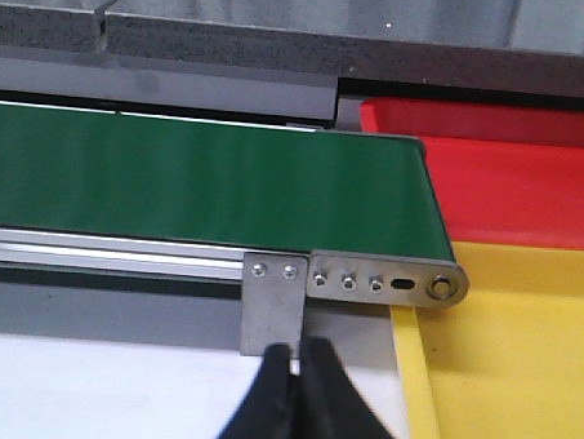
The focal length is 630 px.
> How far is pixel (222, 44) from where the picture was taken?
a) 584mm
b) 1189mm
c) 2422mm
a
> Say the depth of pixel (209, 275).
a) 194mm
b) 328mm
b
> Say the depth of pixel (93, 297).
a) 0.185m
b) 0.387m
b
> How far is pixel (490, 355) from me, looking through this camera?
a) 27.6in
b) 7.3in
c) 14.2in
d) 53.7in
c
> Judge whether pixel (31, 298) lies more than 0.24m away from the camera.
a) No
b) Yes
b
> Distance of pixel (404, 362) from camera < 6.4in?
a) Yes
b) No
b
